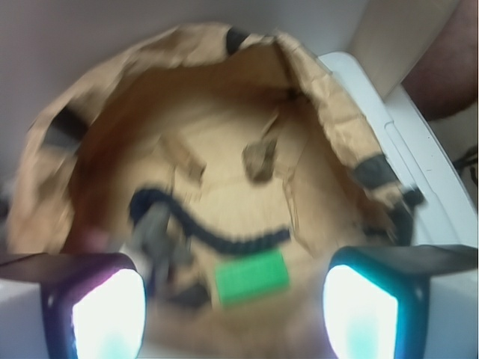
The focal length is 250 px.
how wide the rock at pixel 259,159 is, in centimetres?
3.2 centimetres, roughly.
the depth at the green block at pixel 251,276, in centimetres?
It's roughly 20.6 centimetres from the lens.
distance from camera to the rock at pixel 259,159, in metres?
That's 0.228 metres.
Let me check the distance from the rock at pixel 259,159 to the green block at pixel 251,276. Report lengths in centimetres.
Estimated: 10.3 centimetres.
